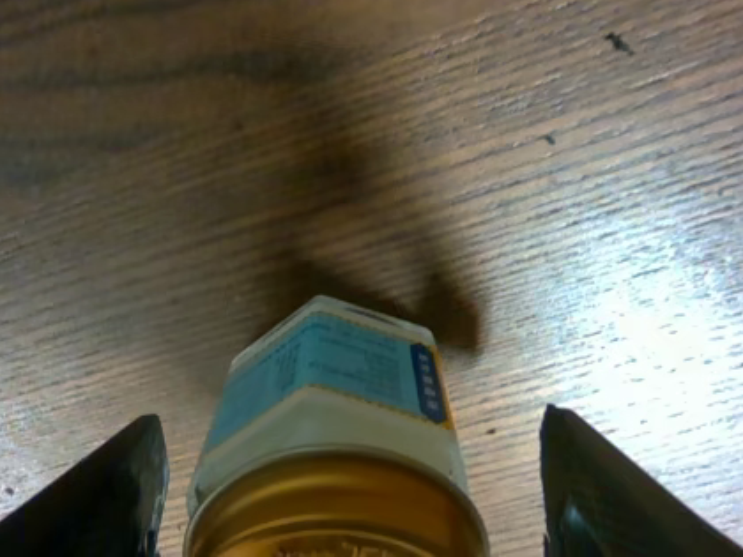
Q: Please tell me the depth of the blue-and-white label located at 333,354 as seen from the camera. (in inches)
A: About 3 inches.
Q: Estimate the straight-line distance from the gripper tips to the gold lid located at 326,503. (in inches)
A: Roughly 1 inch.
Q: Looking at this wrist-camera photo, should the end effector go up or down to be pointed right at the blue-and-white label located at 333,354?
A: Up in the wrist-cam view.
